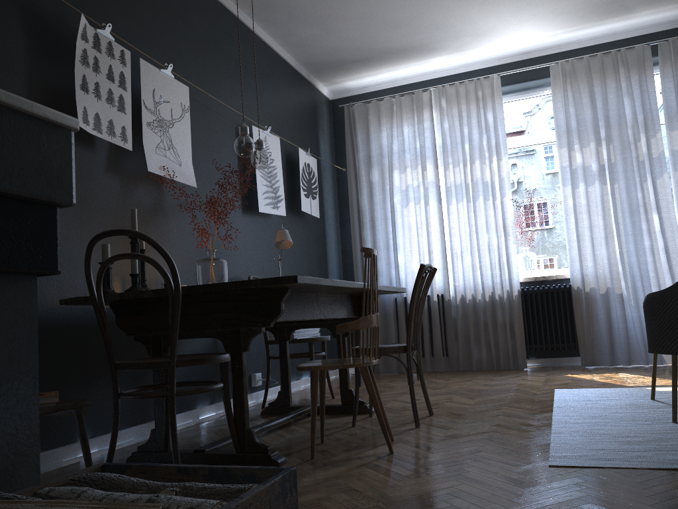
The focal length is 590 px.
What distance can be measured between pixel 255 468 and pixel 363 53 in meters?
5.08

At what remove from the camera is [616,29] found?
5.31 meters

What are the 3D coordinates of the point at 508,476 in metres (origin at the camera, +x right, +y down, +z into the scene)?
(0.56, 0.70, 1.94)

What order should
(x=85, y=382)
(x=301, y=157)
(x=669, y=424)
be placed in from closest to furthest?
(x=669, y=424) → (x=85, y=382) → (x=301, y=157)

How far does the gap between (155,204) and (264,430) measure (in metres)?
1.45

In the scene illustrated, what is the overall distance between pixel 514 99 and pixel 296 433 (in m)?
4.33

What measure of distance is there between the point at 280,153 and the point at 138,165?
5.64 feet

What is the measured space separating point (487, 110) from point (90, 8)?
3743 mm

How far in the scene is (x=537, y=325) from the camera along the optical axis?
17.5 feet

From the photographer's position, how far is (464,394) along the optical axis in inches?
157

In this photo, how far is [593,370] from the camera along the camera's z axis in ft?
16.1

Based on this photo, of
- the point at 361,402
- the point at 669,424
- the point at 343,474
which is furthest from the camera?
the point at 361,402

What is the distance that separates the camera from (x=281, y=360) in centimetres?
366

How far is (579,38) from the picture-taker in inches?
214

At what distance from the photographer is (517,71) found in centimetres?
554

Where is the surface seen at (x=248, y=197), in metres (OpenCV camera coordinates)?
(-0.69, -0.50, 4.45)

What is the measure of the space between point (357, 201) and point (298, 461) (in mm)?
3946

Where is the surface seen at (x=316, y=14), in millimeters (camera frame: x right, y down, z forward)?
(-183, -1995, 4709)

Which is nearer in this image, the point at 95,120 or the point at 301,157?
the point at 95,120

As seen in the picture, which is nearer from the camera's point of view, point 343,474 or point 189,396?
point 343,474

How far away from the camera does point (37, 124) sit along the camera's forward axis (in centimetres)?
106

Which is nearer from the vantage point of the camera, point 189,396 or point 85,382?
point 85,382

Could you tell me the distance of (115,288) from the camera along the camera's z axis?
3.02m
